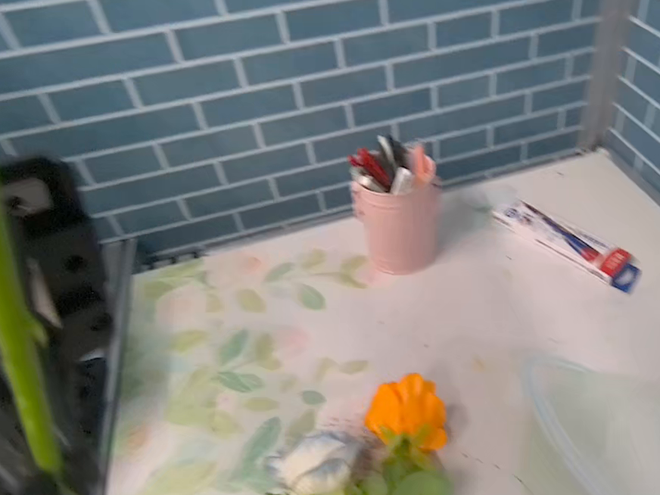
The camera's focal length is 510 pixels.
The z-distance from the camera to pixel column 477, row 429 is 0.476 meters.
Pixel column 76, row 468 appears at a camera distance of 0.142 meters.
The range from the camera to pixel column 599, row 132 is 0.773 meters.
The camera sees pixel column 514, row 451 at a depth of 0.452 meters.
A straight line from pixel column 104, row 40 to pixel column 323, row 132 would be 0.265 meters long.
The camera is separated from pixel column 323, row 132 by 0.718 meters.
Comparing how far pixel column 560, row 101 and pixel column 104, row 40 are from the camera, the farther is pixel column 560, row 101.
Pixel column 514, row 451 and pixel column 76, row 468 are 0.410 meters apart.
